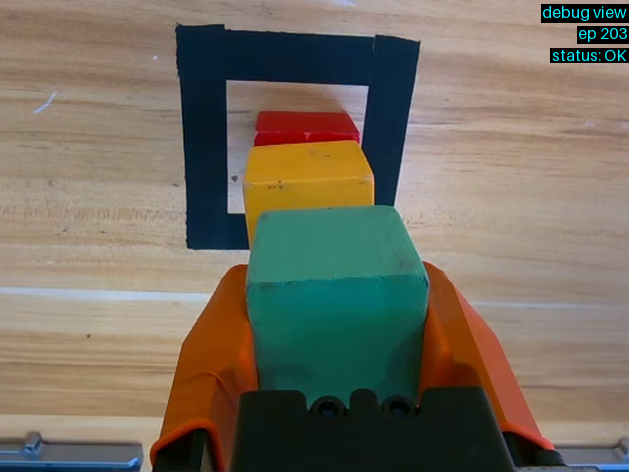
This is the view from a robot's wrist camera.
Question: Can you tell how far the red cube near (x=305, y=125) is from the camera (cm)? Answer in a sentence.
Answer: The red cube near (x=305, y=125) is at a depth of 19.3 centimetres.

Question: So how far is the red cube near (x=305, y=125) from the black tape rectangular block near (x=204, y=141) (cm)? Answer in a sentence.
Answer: The distance of the red cube near (x=305, y=125) from the black tape rectangular block near (x=204, y=141) is about 5.3 centimetres.

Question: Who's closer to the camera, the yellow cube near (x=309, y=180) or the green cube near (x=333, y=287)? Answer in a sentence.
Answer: Between the yellow cube near (x=309, y=180) and the green cube near (x=333, y=287), the lens is nearest to the green cube.

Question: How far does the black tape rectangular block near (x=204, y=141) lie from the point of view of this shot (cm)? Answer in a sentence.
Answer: Measured from the camera, the black tape rectangular block near (x=204, y=141) is 21.8 centimetres away.

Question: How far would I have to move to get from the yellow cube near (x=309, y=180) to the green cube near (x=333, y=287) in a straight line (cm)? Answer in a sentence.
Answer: As the crow flies, the yellow cube near (x=309, y=180) to the green cube near (x=333, y=287) is 5.1 centimetres.

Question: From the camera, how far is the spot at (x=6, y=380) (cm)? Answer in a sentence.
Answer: The spot at (x=6, y=380) lies at roughly 26.8 centimetres from the camera.

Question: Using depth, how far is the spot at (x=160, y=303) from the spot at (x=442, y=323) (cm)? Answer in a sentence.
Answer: The Euclidean distance from the spot at (x=160, y=303) to the spot at (x=442, y=323) measures 18.5 centimetres.

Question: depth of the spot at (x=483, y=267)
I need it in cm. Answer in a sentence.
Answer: The distance from the camera to the spot at (x=483, y=267) is 25.6 centimetres.

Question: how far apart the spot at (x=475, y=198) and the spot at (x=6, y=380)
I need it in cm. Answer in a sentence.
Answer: Measured in 3D, the distance from the spot at (x=475, y=198) to the spot at (x=6, y=380) is 28.2 centimetres.

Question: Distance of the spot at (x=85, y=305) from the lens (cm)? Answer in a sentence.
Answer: The camera sees the spot at (x=85, y=305) at a depth of 25.0 centimetres.

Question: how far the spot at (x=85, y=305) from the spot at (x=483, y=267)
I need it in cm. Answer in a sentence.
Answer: The direct distance between the spot at (x=85, y=305) and the spot at (x=483, y=267) works out to 21.5 centimetres.

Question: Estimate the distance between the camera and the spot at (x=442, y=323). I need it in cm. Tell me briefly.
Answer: The spot at (x=442, y=323) sits 10.7 centimetres from the camera.

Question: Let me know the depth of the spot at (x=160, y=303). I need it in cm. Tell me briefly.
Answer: The depth of the spot at (x=160, y=303) is 25.3 centimetres.

